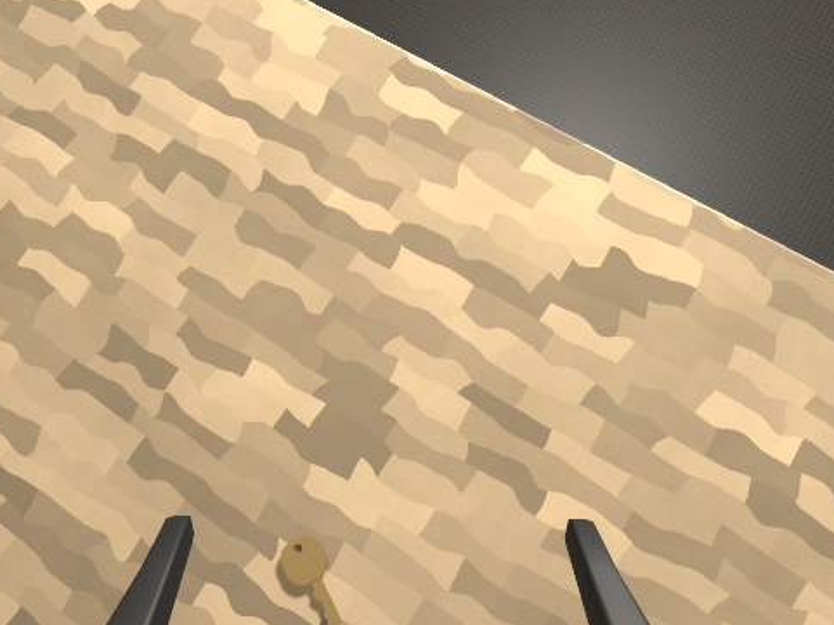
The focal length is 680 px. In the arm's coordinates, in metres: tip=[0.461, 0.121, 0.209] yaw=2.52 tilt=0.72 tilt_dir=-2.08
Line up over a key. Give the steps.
Key: at (311, 572)
Spot straight below the gripper: (413, 497)
Offset right in the image ≈ -0.046 m
Offset up in the image ≈ -0.033 m
Image right, in the arm's axes = (cos(yaw), sin(yaw)) = (cos(2.52), sin(2.52)) = (-0.813, 0.582)
Image up, in the arm's axes = (-sin(yaw), cos(yaw)) = (-0.582, -0.813)
Move = offset right · image right + offset up · image up = -0.046 · (-0.813, 0.582) + (-0.033) · (-0.582, -0.813) = (0.057, 0.000) m
Goal = tip + move = (0.461, 0.121) + (0.057, 0.000) = (0.518, 0.121) m
Length of the move = √(0.057² + 0.000²) = 0.057 m
Lined up already (within 0.02 m)? 0.057 ≥ 0.02, so no
